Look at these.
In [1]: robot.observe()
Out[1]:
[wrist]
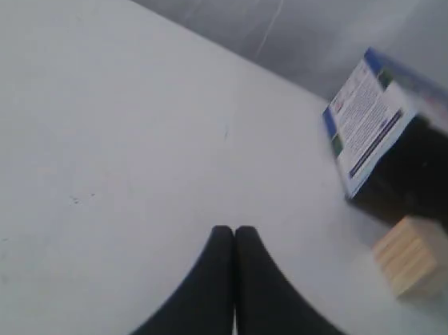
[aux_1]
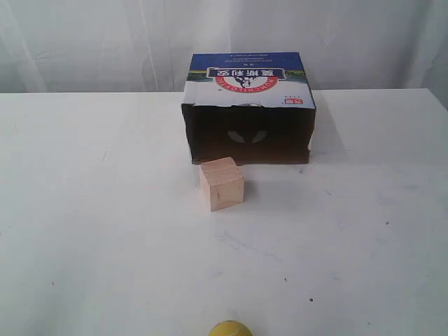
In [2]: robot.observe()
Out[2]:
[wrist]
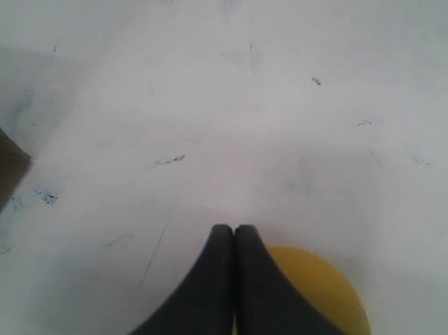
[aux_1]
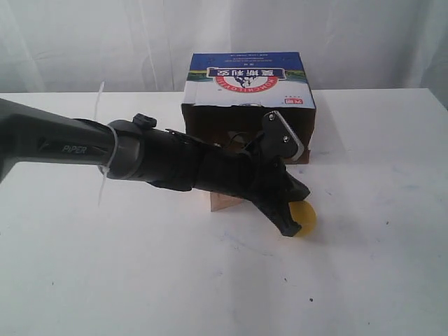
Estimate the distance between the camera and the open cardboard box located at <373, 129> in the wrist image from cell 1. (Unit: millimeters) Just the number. 496
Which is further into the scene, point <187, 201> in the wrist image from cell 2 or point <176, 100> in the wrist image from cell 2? point <176, 100> in the wrist image from cell 2
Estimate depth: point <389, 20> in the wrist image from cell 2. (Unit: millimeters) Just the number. 280
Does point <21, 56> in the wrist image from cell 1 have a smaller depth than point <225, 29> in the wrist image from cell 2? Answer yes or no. no
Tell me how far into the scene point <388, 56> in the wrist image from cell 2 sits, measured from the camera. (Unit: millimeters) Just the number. 258
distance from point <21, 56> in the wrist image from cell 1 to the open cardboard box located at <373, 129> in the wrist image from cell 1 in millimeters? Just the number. 410
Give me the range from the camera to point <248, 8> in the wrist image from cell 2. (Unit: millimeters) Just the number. 306
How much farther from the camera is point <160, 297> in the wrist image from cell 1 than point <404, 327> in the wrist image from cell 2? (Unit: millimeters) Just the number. 109
